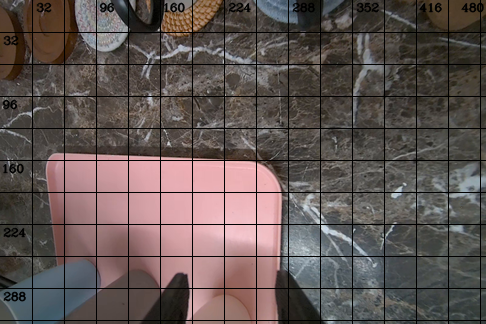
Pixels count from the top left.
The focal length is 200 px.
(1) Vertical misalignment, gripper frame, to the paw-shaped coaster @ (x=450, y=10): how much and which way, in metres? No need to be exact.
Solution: Up 0.12 m.
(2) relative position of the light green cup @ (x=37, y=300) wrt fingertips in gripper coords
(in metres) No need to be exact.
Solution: Left 0.24 m, down 0.17 m, forward 0.10 m.
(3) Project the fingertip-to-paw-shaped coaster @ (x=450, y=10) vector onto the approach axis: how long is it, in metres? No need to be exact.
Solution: Approx. 0.12 m.
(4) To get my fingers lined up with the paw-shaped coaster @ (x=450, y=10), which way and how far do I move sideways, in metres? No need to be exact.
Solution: Right 0.16 m.
